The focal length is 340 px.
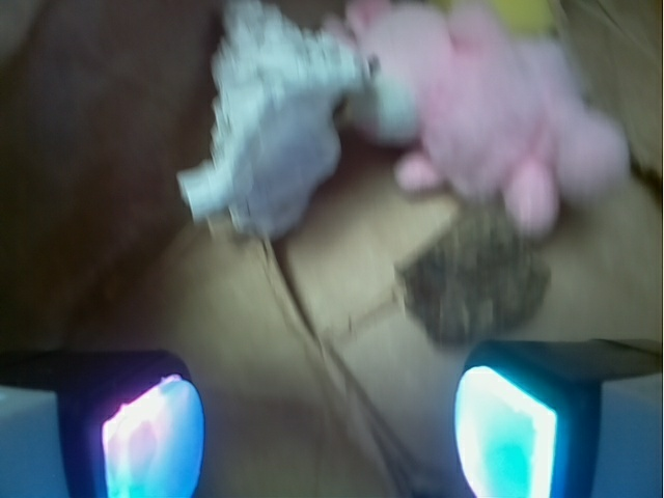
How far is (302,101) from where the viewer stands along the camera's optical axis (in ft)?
0.246

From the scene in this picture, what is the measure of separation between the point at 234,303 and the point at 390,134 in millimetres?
75

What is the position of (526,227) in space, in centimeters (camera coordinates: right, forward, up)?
(5.0, 8.0, 0.6)

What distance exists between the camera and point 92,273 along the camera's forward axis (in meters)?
0.127

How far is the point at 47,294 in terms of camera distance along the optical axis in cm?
11.3

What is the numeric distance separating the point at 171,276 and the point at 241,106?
7.2cm

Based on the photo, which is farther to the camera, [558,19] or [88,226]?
[88,226]

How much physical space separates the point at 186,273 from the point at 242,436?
0.199 feet

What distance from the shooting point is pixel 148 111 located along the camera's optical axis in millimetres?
115

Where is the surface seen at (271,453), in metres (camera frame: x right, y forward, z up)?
(-0.014, 0.106, -0.063)

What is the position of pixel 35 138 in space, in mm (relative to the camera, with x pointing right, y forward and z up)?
(-80, 91, 33)

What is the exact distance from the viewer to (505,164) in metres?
0.084

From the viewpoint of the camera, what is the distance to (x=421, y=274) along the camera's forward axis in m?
0.089

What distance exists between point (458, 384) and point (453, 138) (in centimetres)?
6.9

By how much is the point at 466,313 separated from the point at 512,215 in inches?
1.04

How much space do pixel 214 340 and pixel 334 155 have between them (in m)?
0.075

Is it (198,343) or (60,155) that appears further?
(198,343)

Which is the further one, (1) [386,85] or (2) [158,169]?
(2) [158,169]

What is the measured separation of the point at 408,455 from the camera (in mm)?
96

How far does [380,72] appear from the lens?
9.1cm

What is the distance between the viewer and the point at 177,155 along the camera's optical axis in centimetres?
12.9
